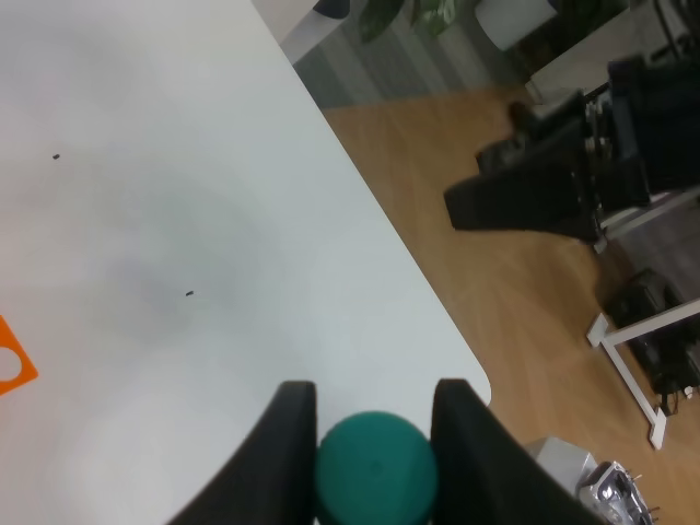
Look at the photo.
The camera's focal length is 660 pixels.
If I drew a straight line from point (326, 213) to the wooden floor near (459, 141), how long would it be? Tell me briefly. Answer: Just about 1.69 m.
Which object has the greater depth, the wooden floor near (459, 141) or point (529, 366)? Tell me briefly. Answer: The wooden floor near (459, 141) sits farther back.
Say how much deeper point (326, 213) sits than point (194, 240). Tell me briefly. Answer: Looks like 0.12 m.
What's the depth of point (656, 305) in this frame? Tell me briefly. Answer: Roughly 2.67 m.
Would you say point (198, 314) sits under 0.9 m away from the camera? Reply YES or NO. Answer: YES.
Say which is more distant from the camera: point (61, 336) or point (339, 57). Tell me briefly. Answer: That's point (339, 57).
